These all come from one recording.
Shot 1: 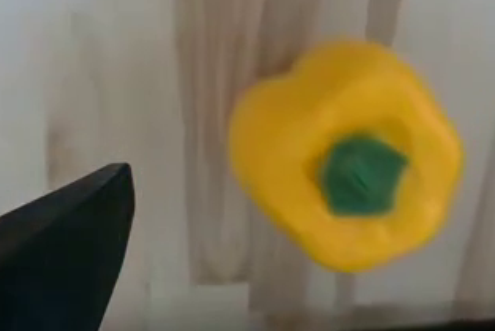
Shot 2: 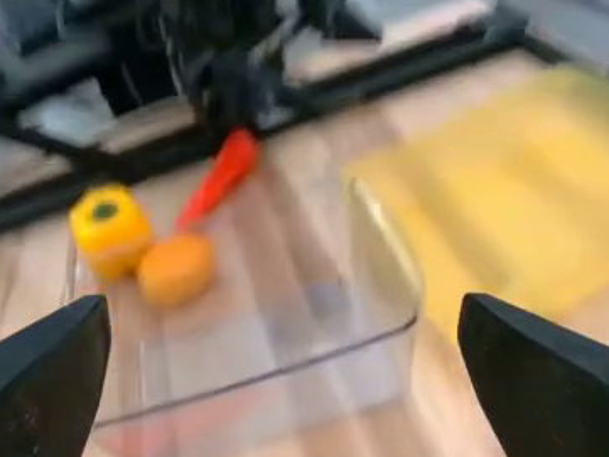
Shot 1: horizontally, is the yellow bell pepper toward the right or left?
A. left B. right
B.
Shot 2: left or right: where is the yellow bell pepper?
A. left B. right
A.
